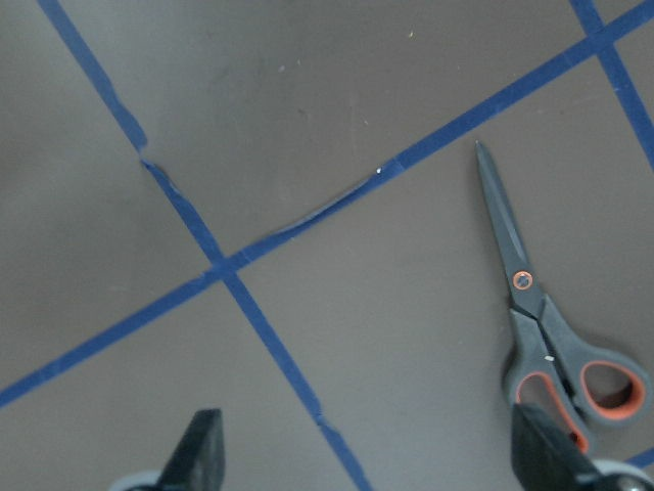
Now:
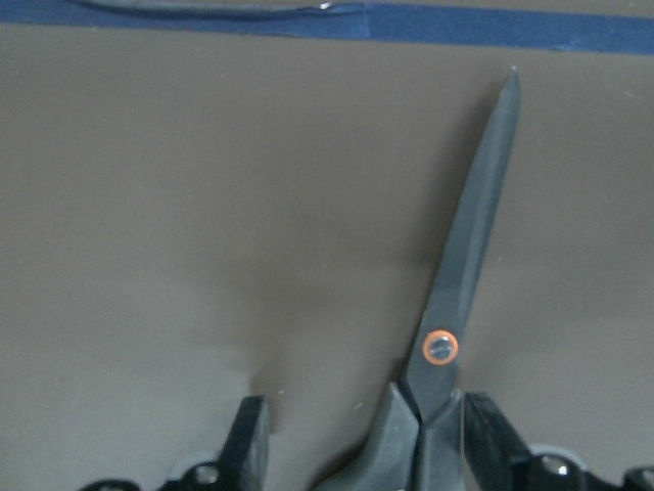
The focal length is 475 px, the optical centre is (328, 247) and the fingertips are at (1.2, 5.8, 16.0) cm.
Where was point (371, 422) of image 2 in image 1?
[512, 333]
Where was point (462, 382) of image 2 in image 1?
[546, 288]
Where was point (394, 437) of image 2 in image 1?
[527, 333]
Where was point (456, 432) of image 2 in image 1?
[555, 314]
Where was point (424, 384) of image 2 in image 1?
[526, 300]
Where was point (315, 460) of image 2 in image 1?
[496, 366]
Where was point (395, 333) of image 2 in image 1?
[497, 285]
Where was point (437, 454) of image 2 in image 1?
[554, 329]
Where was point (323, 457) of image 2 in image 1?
[499, 363]
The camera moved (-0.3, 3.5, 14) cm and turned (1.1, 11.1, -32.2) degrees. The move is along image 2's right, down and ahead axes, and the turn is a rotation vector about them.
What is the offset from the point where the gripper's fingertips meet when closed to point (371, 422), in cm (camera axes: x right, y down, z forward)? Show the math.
In image 1: (512, 333)
Lens distortion: small
Without the rotation = (512, 333) rotated by (-1.1, -11.1, 32.2) degrees = (345, 395)
Parallax in y = 395 - 422 = -27 px
Pixels from centre = 395 - 247 = 148 px
Depth = (focal length · move down - pixels from centre · move ahead) / parallax = (475 · 3.5 - 148 · 14) / (-27) = (1662.5 - 2072) / (-27) = -409.5 / (-27) = 15.2 cm
Right of the camera = (x - centre x) · depth / focal length = (371 - 328) · 15.2 / 475 = 1.4 cm
Down from the camera = (y - centre y) · depth / focal length = (422 - 247) · 15.2 / 475 = 5.6 cm
Offset = (right, down, depth) - fingertips = (1.4, 5.6, 15.2) - (1.2, 5.8, 16.0) = (0.2, -0.2, -0.8) cm
Between the fingers? yes
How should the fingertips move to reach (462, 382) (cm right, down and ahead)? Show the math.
In image 1: (546, 288)
Lens distortion: small
Without the rotation = (546, 288) rotated by (-1.1, -11.1, 32.2) degrees = (394, 374)
Parallax in x = 394 - 462 = -68 px
Pixels from centre = 394 - 328 = 66 px
Depth = (focal length · move right - pixels from centre · move ahead) / parallax = (475 · (-0.3) - 66 · 14) / (-68) = (-142.5 - 924) / (-68) = -1066.5 / (-68) = 15.7 cm
Right of the camera = (x - centre x) · depth / focal length = (462 - 328) · 15.7 / 475 = 4.4 cm
Down from the camera = (y - centre y) · depth / focal length = (382 - 247) · 15.7 / 475 = 4.5 cm
Offset = (right, down, depth) - fingertips = (4.4, 4.5, 15.7) - (1.2, 5.8, 16.0) = (3.2, -1.3, -0.3) cm
Between the fingers? maybe
